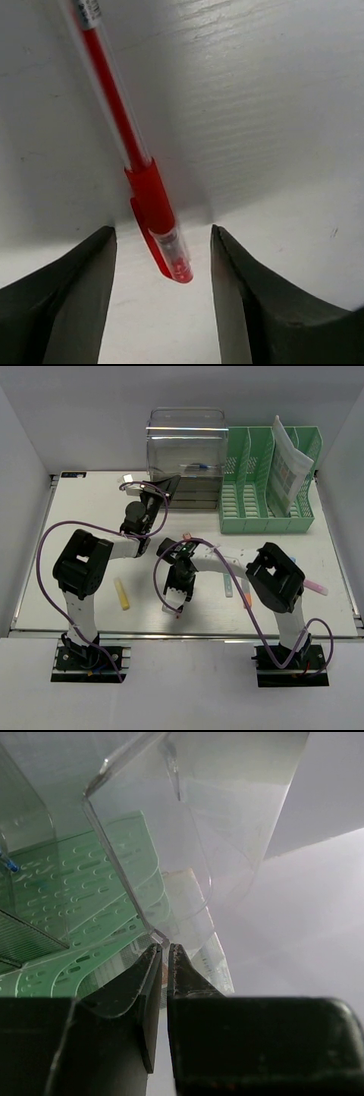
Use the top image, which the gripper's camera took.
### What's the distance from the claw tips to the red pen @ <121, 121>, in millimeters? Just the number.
51

